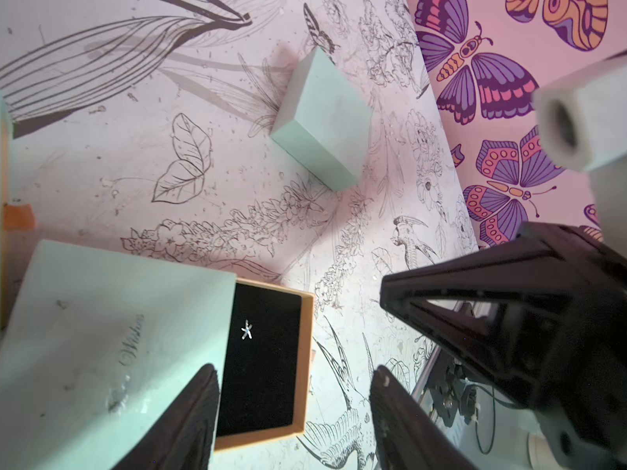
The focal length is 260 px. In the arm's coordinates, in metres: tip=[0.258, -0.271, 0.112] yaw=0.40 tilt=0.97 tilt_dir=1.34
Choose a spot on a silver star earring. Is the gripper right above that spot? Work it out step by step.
Silver star earring: pixel (245, 329)
Where the gripper would land: (215, 354)
Offset right in the picture ~ 0.026 m
Offset up in the picture ~ 0.010 m
Picture right, in the arm's axes = (cos(yaw), sin(yaw)) = (cos(0.40), sin(0.40)) = (0.921, 0.389)
Picture up, in the arm's axes = (-sin(yaw), cos(yaw)) = (-0.389, 0.921)
Move = offset right * picture right + offset up * picture up = 0.026 * (0.921, 0.389) + 0.010 * (-0.389, 0.921) = (0.020, 0.019) m
New position = tip + move = (0.258, -0.271) + (0.020, 0.019) = (0.278, -0.252) m
Distance to move = sqrt(0.020**2 + 0.019**2) = 0.028 m
Lined up (within 0.02 m)? 0.028 >= 0.02, so no
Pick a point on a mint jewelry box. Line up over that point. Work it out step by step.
Mint jewelry box: pixel (96, 345)
Where the gripper would land: (215, 354)
Offset right in the picture ~ -0.055 m
Offset up in the picture ~ 0.009 m
Picture right, in the arm's axes = (cos(yaw), sin(yaw)) = (cos(0.40), sin(0.40)) = (0.921, 0.389)
Picture up, in the arm's axes = (-sin(yaw), cos(yaw)) = (-0.389, 0.921)
Move = offset right * picture right + offset up * picture up = -0.055 * (0.921, 0.389) + 0.009 * (-0.389, 0.921) = (-0.054, -0.013) m
New position = tip + move = (0.258, -0.271) + (-0.054, -0.013) = (0.204, -0.284) m
Distance to move = sqrt((-0.054)**2 + (-0.013)**2) = 0.056 m
Lined up before moving (within 0.02 m)? 0.056 >= 0.02, so no
